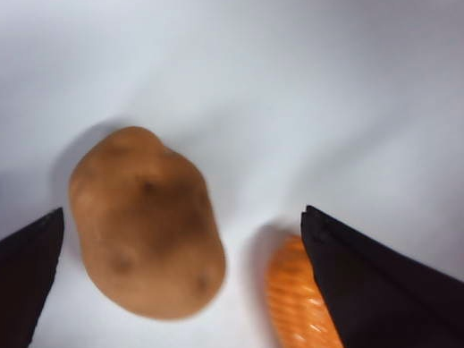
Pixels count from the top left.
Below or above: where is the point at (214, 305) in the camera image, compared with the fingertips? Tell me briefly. The point at (214, 305) appears below the fingertips in the camera image.
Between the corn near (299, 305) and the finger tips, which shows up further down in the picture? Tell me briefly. In the picture, the corn near (299, 305) appears further down.
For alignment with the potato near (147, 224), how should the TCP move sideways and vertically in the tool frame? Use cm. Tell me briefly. Move 1.5 cm to the left and 1.9 cm down.
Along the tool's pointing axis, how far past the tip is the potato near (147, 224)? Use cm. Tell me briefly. I'd say 2.9 cm.
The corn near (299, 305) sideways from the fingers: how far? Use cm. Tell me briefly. Should be 5.4 cm to the right.
